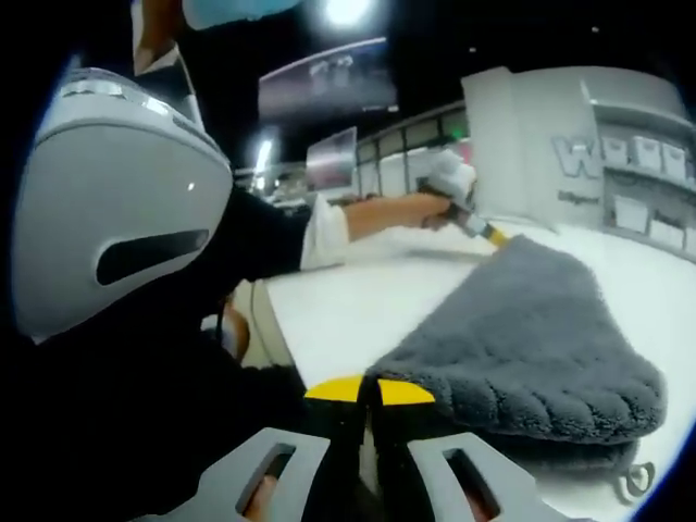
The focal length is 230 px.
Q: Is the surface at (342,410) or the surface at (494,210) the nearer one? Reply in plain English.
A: In the comparison between the surface at (342,410) and the surface at (494,210), the closer to the camera is the surface at (342,410).
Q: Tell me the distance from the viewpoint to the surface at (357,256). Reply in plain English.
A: From the lens, the surface at (357,256) is about 46.9cm away.
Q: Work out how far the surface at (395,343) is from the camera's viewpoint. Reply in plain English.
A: The z-distance from the camera to the surface at (395,343) is 18.2cm.
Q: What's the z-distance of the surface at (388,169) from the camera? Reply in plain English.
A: The camera is separated from the surface at (388,169) by 479.3cm.
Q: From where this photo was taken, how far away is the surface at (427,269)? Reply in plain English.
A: Looking through the camera, the surface at (427,269) is about 35.1cm away.
